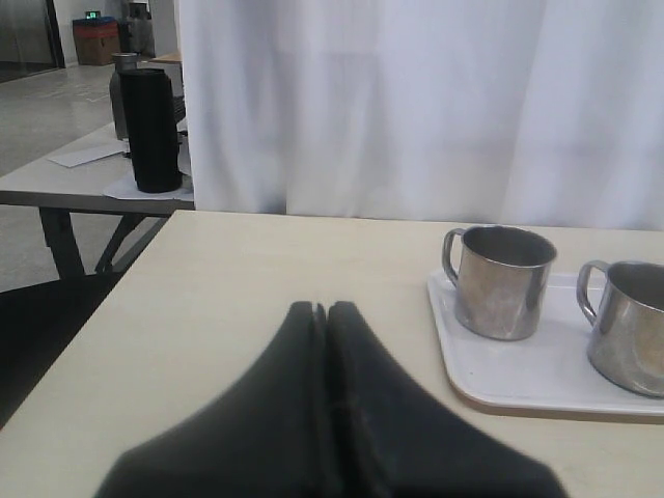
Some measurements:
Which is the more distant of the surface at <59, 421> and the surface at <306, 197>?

surface at <306, 197>

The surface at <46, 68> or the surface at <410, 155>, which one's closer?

surface at <410, 155>

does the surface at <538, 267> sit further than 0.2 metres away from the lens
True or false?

True.

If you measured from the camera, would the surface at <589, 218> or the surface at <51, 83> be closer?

surface at <589, 218>

